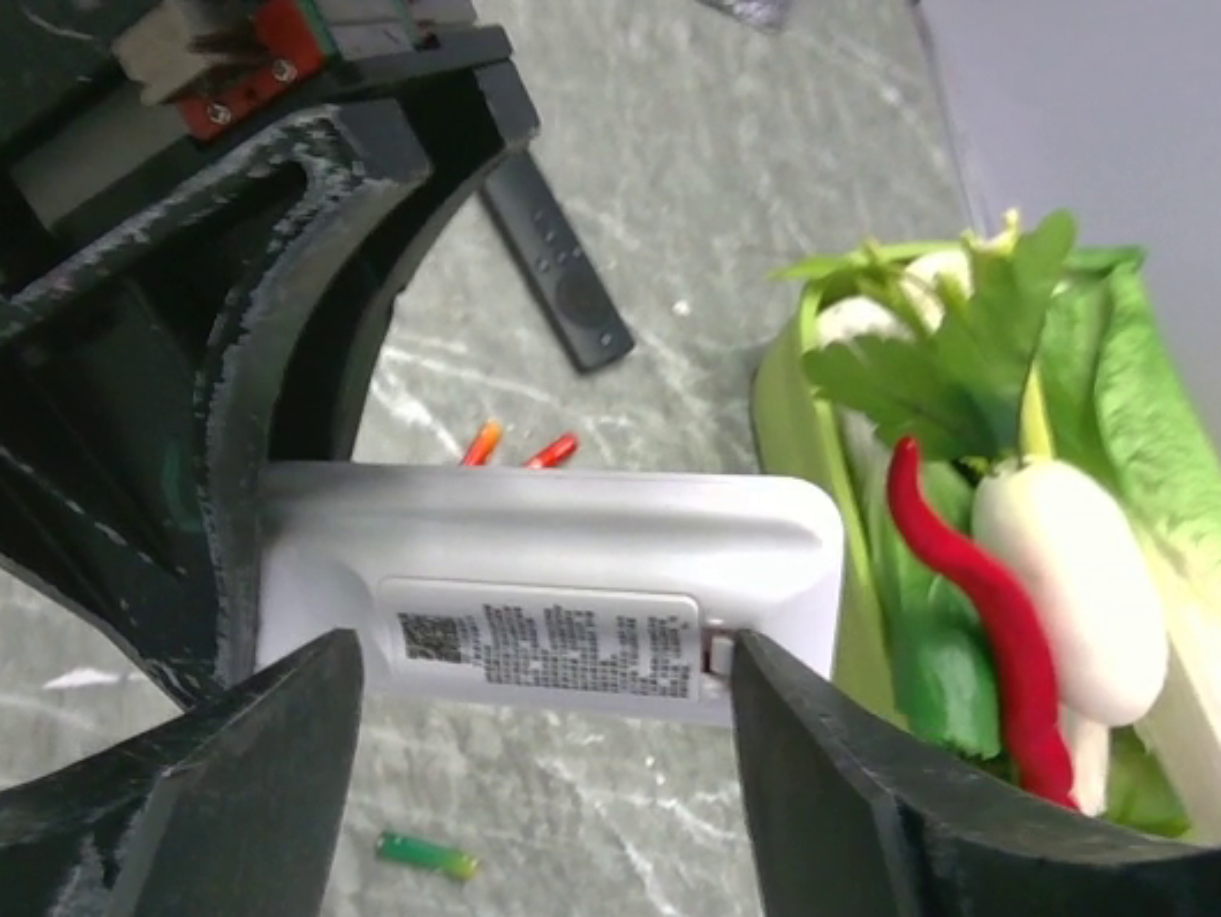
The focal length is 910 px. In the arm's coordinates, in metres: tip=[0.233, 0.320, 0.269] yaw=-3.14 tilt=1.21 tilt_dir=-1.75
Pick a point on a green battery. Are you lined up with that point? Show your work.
Green battery: pixel (404, 849)
Going straight down, the gripper lands at: (533, 658)
Gap right in the picture ~ 0.047 m (measured in the arm's xy plane; from this camera angle, the point appears left of the landing spot)
Gap up in the picture ~ -0.040 m
Picture right, in the arm's axes = (cos(yaw), sin(yaw)) = (cos(-3.14), sin(-3.14)) = (-1.000, -0.002)
Picture up, in the arm's axes = (-sin(yaw), cos(yaw)) = (0.002, -1.000)
Move = gap right * picture right + gap up * picture up = 0.047 * (-1.000, -0.002) + (-0.040) * (0.002, -1.000) = (-0.047, 0.040) m
New position = tip + move = (0.233, 0.320) + (-0.047, 0.040) = (0.186, 0.360) m
Length of the move = sqrt((-0.047)**2 + 0.040**2) = 0.062 m
Lined up (within 0.02 m)? 0.062 >= 0.02, so no
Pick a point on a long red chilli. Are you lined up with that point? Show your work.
Long red chilli: pixel (1003, 604)
Going straight down, the gripper lands at: (533, 658)
Gap right in the picture ~ 0.246 m
Gap up in the picture ~ 0.055 m
Picture right, in the arm's axes = (cos(yaw), sin(yaw)) = (cos(-3.14), sin(-3.14)) = (-1.000, -0.002)
Picture up, in the arm's axes = (-sin(yaw), cos(yaw)) = (0.002, -1.000)
Move = gap right * picture right + gap up * picture up = 0.246 * (-1.000, -0.002) + 0.055 * (0.002, -1.000) = (-0.246, -0.055) m
New position = tip + move = (0.233, 0.320) + (-0.246, -0.055) = (-0.013, 0.265) m
Length of the move = sqrt((-0.246)**2 + (-0.055)**2) = 0.252 m
Lined up (within 0.02 m)? 0.252 >= 0.02, so no
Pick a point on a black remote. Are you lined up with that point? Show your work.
Black remote: pixel (533, 224)
Going straight down, the gripper lands at: (533, 658)
Gap right in the picture ~ 0.096 m
Gap up in the picture ~ 0.274 m
Picture right, in the arm's axes = (cos(yaw), sin(yaw)) = (cos(-3.14), sin(-3.14)) = (-1.000, -0.002)
Picture up, in the arm's axes = (-sin(yaw), cos(yaw)) = (0.002, -1.000)
Move = gap right * picture right + gap up * picture up = 0.096 * (-1.000, -0.002) + 0.274 * (0.002, -1.000) = (-0.095, -0.274) m
New position = tip + move = (0.233, 0.320) + (-0.095, -0.274) = (0.138, 0.046) m
Length of the move = sqrt((-0.095)**2 + (-0.274)**2) = 0.290 m
Lined up (within 0.02 m)? 0.290 >= 0.02, so no
